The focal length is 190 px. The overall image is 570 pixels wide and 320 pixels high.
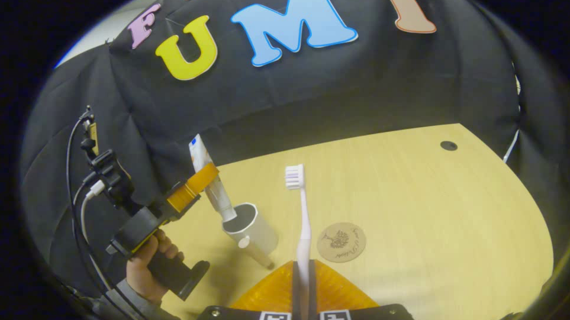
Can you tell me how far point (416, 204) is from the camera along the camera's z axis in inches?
12.23

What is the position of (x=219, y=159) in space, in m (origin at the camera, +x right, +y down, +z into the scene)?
(-0.306, -0.009, 0.853)

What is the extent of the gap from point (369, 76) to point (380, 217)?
0.448 metres

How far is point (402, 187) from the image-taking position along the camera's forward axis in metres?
0.366

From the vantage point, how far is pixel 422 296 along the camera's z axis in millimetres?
151

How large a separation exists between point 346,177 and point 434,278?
0.341 meters

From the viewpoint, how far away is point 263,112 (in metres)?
0.664

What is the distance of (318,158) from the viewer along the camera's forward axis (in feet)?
1.946

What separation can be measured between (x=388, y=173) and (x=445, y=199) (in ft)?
0.542

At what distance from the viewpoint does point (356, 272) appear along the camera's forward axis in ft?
0.787

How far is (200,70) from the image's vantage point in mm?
619

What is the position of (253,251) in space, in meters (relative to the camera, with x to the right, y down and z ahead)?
(-0.051, 0.157, 0.258)

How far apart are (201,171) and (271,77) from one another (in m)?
0.479

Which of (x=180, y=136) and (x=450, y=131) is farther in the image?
(x=180, y=136)

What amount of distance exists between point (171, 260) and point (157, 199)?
0.095 meters

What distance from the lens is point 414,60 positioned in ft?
1.286

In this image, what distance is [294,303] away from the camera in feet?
0.238

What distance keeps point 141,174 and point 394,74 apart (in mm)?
1234

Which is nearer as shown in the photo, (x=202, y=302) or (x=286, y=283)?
(x=286, y=283)

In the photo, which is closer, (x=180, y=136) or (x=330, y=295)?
(x=330, y=295)

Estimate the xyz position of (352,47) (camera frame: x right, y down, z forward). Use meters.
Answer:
(0.180, -0.381, 0.436)

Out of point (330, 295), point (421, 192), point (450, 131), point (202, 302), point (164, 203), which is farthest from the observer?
point (450, 131)

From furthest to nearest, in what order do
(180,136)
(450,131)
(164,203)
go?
(180,136) > (450,131) > (164,203)
